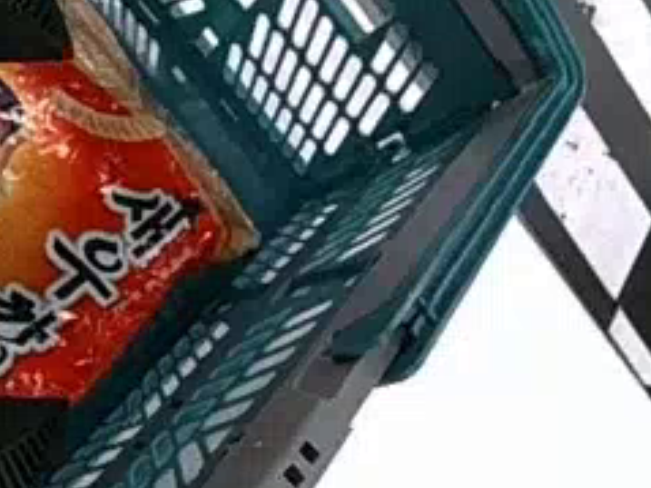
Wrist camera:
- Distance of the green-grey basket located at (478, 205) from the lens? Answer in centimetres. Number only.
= 15.2
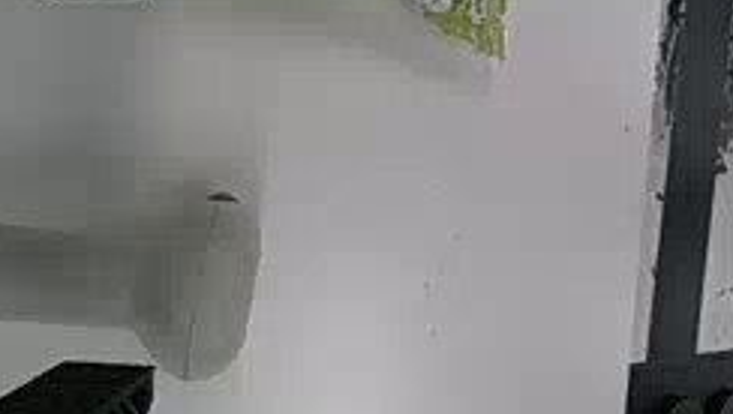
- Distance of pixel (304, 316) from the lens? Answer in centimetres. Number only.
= 33.2
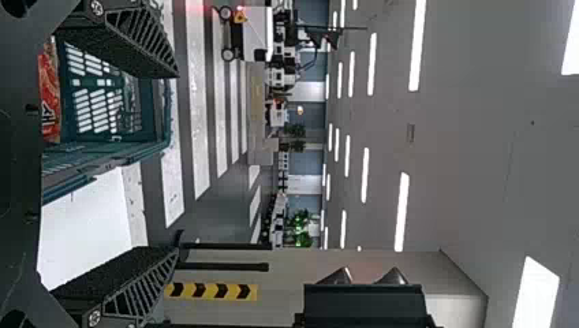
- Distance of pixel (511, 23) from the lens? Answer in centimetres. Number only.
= 220.9
